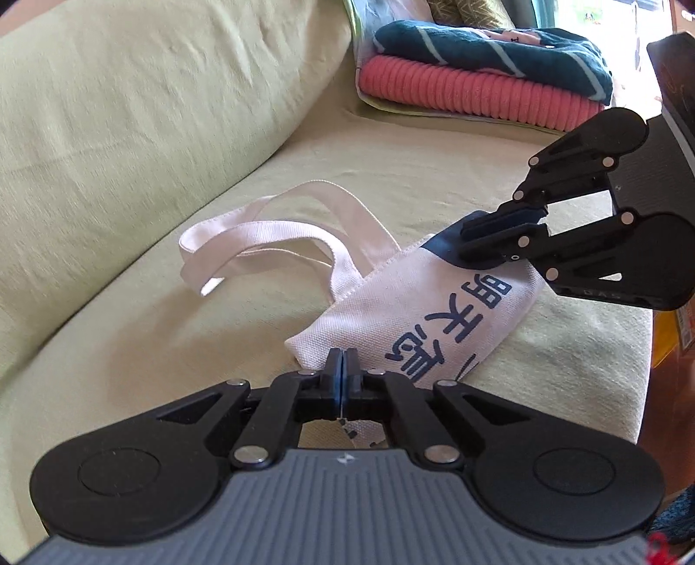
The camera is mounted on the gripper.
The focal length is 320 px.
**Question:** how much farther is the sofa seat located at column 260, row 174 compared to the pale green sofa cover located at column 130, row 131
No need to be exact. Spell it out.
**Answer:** Nineteen centimetres.

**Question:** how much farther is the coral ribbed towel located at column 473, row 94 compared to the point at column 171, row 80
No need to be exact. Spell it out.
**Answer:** Eighteen centimetres.

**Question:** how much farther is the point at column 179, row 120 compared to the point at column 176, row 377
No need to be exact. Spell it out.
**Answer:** Fourteen centimetres.

